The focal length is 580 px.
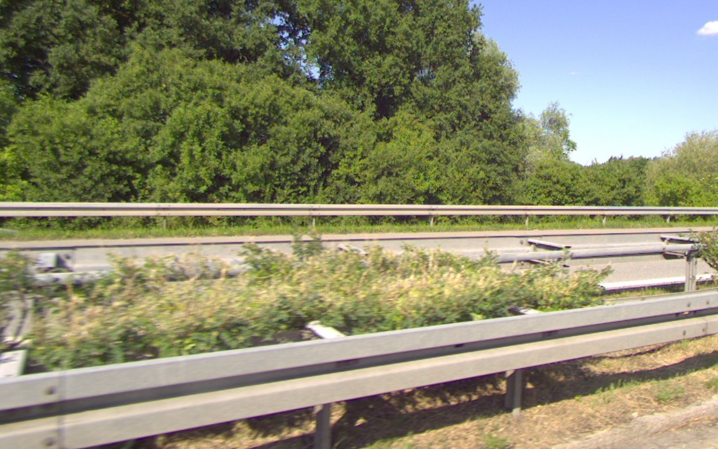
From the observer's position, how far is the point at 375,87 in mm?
27440

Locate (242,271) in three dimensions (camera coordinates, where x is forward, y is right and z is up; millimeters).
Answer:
(3727, -726, -282)

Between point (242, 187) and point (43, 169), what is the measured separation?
520 centimetres

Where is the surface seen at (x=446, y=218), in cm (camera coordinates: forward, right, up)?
(2171, 333, 21)

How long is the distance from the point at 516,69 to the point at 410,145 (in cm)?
1997

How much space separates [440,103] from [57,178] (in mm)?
15519

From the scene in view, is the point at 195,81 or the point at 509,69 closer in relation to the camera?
the point at 195,81

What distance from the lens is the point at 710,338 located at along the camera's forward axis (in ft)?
16.8

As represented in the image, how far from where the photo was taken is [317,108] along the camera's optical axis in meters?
19.4

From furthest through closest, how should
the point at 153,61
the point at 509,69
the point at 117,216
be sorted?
the point at 509,69
the point at 153,61
the point at 117,216

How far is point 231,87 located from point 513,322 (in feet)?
54.5

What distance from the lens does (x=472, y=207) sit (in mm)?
19016

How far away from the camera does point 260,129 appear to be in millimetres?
18948

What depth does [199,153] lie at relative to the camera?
17400 millimetres

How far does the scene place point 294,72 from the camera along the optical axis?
973 inches

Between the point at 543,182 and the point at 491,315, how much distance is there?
77.5 feet

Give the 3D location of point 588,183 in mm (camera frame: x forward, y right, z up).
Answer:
(25077, 10328, 1744)

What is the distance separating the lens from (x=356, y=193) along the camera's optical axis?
19.5m

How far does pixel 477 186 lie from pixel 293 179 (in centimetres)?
665

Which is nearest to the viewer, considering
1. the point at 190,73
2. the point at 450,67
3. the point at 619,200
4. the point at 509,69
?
the point at 190,73

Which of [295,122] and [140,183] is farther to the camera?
[295,122]

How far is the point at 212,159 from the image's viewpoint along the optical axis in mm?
17562

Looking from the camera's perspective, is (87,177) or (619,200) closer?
(87,177)
